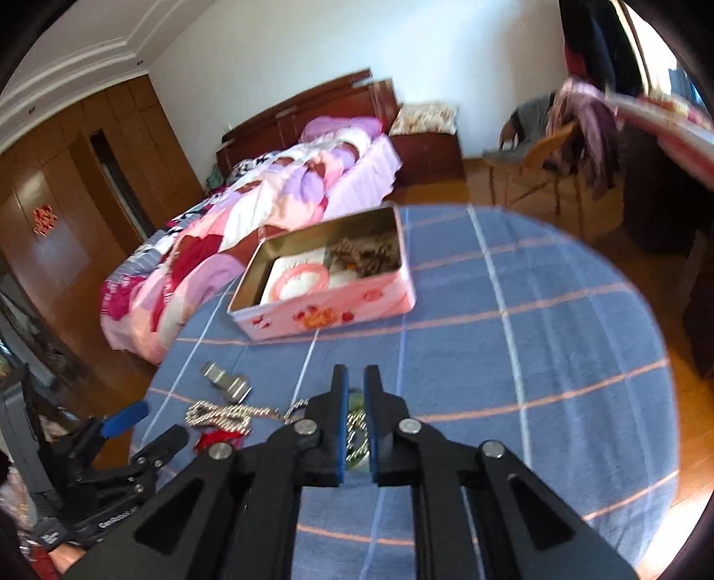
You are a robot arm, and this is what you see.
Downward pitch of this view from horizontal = 36 deg
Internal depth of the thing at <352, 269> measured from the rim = 4 cm
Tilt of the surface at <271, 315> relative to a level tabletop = 88 deg
